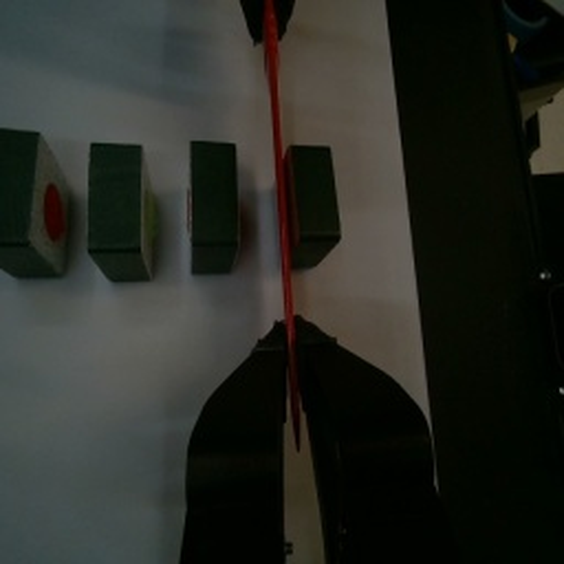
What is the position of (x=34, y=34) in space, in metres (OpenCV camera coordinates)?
(-0.121, -0.091, 0.163)

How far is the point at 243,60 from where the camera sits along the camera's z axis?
0.184m

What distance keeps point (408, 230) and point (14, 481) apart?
7.59 inches

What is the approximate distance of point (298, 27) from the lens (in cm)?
19.5

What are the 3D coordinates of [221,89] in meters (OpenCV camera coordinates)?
(-0.033, -0.076, 0.178)

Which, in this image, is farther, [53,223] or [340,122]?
[340,122]

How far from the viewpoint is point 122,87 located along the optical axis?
0.547 ft

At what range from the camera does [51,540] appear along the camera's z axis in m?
0.125

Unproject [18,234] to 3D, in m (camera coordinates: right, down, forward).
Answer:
(-0.091, -0.012, 0.115)

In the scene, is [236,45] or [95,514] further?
[236,45]

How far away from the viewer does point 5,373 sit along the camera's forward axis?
133 millimetres

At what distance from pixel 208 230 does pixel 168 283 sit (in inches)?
1.57

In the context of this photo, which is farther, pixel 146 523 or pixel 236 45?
pixel 236 45

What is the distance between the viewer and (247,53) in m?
0.185

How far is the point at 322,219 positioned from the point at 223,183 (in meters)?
0.040

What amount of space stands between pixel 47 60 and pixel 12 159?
0.067 meters

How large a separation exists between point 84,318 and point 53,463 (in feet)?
0.143

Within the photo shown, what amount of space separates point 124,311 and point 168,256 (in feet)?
0.085

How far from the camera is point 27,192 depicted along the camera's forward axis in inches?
4.67

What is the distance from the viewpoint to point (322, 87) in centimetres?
19.0

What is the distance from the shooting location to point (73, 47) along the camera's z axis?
0.166 metres
